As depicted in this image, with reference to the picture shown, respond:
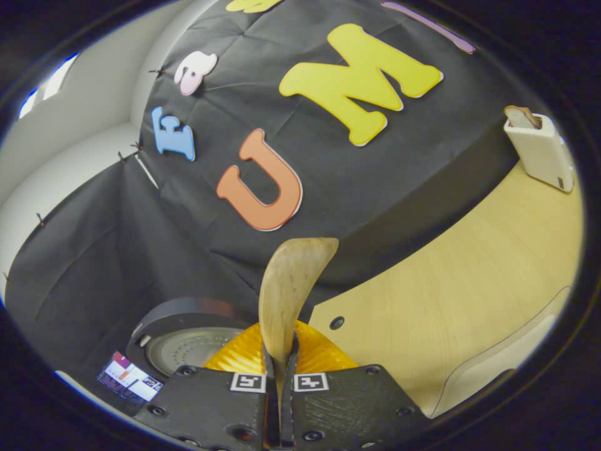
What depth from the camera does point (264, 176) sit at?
64.6 cm

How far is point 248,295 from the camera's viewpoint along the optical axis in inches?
35.85

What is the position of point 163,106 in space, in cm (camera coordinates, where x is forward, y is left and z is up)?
(62.3, 58.2, 63.8)

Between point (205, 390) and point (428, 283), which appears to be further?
point (428, 283)

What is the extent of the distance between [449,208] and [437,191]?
0.074m

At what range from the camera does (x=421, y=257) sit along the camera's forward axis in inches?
20.31

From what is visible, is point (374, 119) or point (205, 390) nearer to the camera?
point (205, 390)

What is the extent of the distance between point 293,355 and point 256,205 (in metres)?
0.672

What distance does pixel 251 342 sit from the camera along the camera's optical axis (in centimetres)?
9.2

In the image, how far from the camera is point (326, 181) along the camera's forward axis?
0.579m

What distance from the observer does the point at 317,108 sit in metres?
0.470

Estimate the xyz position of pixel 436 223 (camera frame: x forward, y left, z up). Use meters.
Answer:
(0.518, -0.405, 0.019)

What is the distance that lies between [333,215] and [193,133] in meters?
0.632

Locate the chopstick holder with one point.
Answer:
[541,153]

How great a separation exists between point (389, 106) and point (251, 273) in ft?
3.016

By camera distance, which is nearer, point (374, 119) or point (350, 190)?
point (374, 119)

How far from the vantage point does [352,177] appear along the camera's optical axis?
54.4 cm

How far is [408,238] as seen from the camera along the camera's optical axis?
22.64 inches
